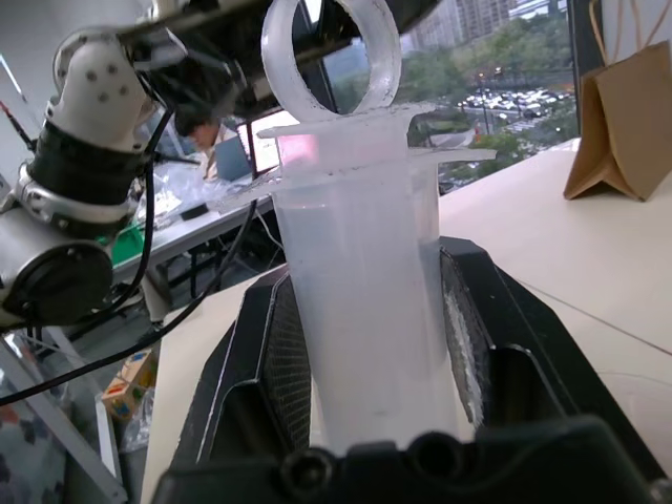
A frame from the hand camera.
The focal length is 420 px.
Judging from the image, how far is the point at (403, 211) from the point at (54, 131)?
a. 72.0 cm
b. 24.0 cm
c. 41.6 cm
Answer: b
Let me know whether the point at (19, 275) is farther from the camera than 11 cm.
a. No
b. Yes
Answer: b
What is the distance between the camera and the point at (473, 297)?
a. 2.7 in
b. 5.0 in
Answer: a
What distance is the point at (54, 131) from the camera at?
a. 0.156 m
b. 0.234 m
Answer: b
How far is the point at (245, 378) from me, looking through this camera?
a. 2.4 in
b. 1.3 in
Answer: a
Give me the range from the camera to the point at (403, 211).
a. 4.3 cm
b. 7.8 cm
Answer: b
